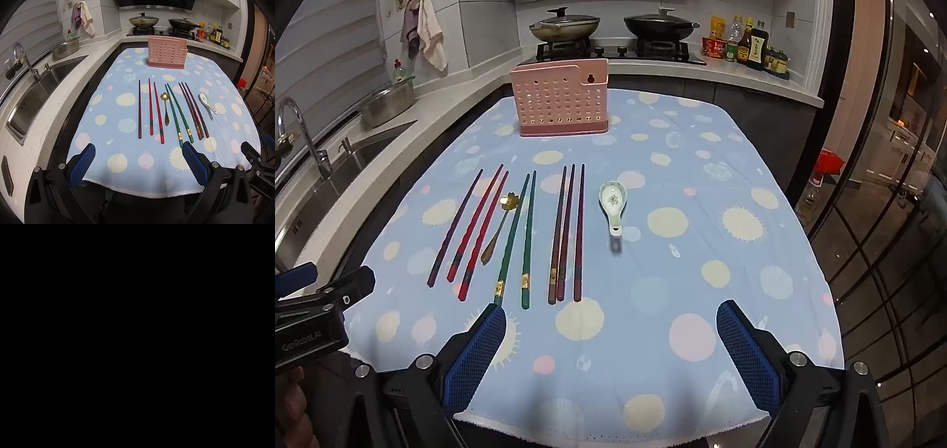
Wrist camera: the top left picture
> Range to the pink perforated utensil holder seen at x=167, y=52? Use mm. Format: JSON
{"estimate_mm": 402}
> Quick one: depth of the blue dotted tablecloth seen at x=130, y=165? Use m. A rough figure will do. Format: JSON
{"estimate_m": 0.21}
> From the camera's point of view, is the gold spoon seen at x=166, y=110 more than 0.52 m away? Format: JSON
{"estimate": false}
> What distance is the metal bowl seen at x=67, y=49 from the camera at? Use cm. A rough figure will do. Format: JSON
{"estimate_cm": 57}
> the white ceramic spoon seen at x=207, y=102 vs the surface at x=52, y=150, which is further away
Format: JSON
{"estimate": "white ceramic spoon seen at x=207, y=102"}
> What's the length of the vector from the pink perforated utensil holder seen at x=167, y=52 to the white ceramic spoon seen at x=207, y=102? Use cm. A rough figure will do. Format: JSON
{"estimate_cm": 27}
